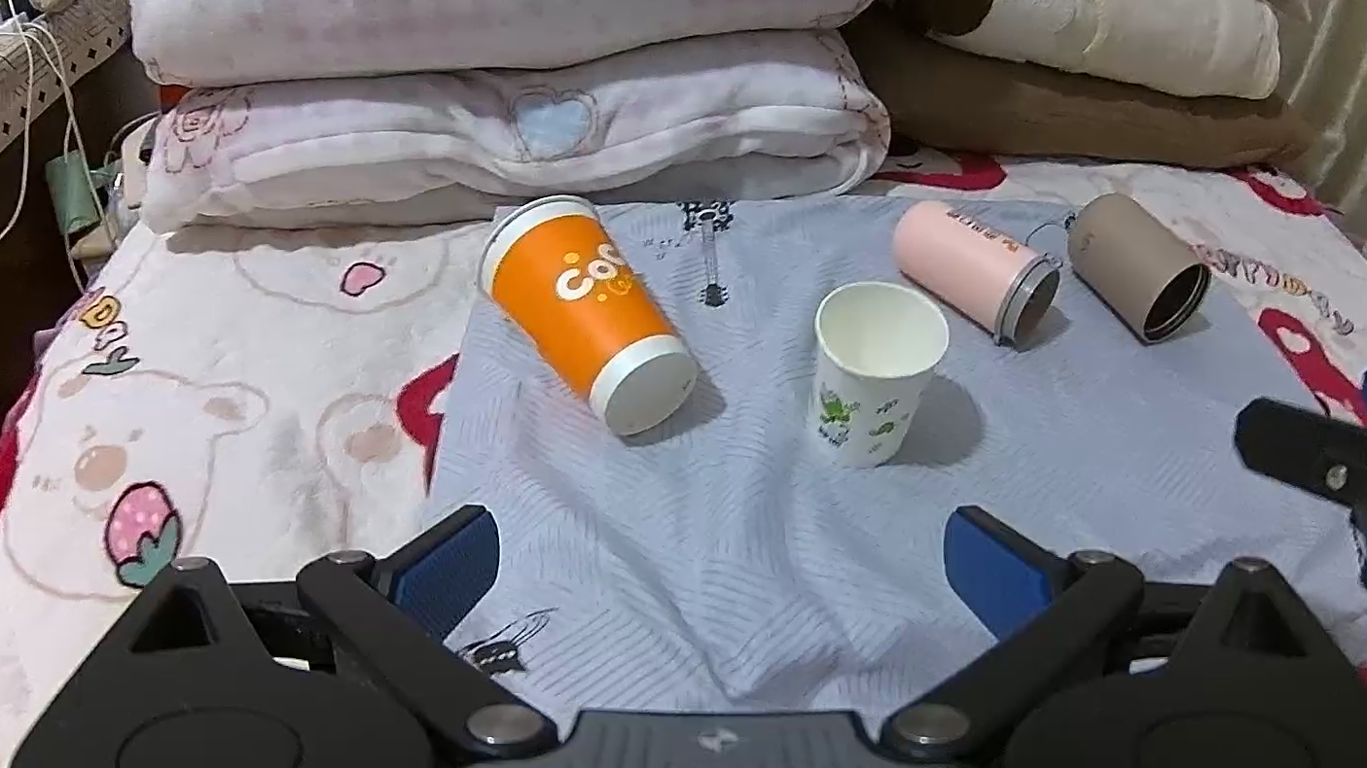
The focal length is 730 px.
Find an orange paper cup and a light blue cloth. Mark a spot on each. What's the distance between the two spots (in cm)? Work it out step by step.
Orange paper cup: pixel (584, 314), depth: about 37.6 cm
Light blue cloth: pixel (725, 523), depth: about 34.6 cm
Offset across the image: about 12.6 cm
Depth offset = 37.6 - 34.6 = 3.0 cm
Total distance = sqrt(offset across the image^2 + depth offset^2) = sqrt(12.6^2 + 3.0^2) = 13.0 cm
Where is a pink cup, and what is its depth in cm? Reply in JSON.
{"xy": [973, 275], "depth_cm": 44.8}
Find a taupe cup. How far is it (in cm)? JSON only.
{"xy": [1138, 265], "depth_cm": 44.7}
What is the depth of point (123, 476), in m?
0.33
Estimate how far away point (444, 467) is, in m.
0.38
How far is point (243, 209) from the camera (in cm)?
48.8
